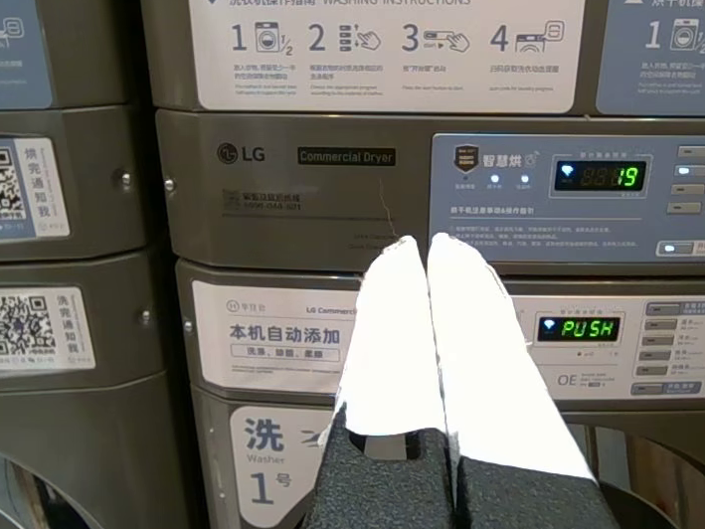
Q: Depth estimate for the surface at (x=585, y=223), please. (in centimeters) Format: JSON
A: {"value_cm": 51.5}
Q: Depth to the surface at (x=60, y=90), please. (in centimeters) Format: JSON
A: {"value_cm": 52.8}
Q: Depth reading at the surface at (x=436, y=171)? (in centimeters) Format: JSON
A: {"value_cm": 50.6}
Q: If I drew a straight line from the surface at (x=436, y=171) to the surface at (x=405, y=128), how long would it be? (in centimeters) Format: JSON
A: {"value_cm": 4.1}
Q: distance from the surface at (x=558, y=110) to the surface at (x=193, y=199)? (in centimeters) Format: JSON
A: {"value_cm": 29.9}
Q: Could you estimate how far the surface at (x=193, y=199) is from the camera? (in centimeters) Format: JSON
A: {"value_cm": 54.6}
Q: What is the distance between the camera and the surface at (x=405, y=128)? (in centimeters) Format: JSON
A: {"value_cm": 49.5}
